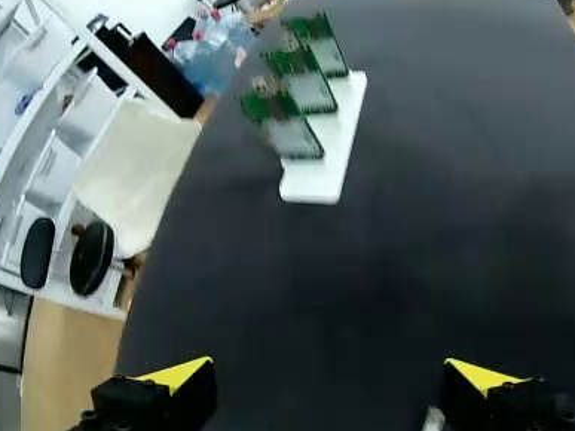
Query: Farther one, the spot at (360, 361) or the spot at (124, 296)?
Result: spot at (124, 296)
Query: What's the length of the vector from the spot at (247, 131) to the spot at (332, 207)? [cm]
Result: 22.3
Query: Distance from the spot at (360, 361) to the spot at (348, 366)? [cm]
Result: 1.3
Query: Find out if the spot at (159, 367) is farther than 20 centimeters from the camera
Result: yes
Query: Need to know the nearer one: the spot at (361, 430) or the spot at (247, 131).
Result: spot at (361, 430)
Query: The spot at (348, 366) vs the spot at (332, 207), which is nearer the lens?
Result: spot at (348, 366)
